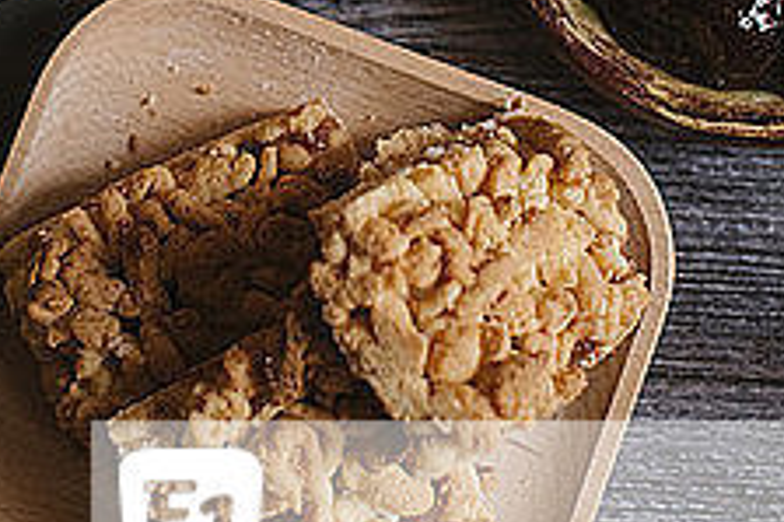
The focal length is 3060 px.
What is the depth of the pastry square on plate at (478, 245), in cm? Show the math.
Edges: (309, 273), (647, 273)
Real size: about 7.1 cm
Size in pixels = 647 - 309 = 338 px
Distance from the camera = focal length * real size / size in pixels = 3060 * 7.1 / 338 = 64.3 cm
